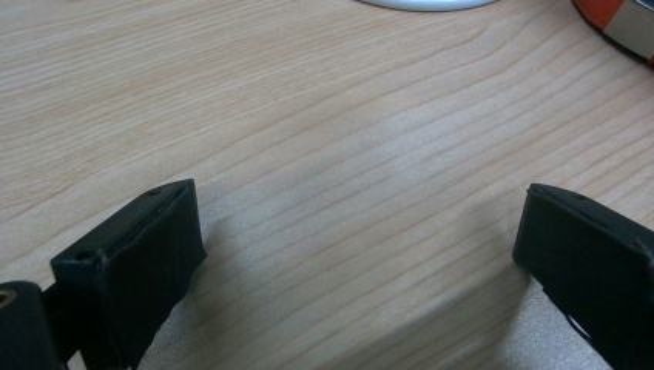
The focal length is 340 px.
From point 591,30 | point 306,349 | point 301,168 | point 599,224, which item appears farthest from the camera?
point 591,30

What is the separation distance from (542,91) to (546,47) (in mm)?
24

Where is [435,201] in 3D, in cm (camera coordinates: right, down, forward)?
(3.4, 0.5, 10.6)

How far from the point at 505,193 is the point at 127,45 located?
0.493ft

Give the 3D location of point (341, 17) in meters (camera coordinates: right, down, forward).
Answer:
(0.006, -0.070, 0.139)

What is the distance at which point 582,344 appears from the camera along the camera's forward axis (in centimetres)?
8.9

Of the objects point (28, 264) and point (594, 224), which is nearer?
point (594, 224)

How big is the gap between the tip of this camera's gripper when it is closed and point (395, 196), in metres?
0.01

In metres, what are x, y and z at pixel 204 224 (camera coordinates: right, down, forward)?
(-0.037, 0.012, 0.102)

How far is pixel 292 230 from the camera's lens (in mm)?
101

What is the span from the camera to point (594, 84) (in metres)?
0.13

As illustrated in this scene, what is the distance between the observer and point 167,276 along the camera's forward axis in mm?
71

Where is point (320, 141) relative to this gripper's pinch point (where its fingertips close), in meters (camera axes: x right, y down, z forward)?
(-0.012, -0.023, 0.001)

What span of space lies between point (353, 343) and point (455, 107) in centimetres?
8.6

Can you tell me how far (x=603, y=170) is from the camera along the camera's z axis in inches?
4.34

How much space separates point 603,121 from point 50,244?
0.614 feet

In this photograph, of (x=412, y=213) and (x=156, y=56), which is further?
(x=156, y=56)

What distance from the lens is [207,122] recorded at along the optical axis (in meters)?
0.12

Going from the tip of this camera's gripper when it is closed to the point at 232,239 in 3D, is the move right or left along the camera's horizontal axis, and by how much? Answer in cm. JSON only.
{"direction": "left", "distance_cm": 3.8}

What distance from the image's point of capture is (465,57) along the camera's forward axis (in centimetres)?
13.0

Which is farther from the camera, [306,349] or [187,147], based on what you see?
[187,147]

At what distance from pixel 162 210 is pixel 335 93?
2.97 inches

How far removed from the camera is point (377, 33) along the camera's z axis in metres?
0.14

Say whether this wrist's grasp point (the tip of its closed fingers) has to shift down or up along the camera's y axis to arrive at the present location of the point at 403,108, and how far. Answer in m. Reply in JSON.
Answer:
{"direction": "up", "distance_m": 0.035}

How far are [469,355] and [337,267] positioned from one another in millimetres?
42

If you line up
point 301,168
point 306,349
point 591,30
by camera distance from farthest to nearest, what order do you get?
point 591,30 > point 301,168 > point 306,349

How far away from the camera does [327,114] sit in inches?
4.68
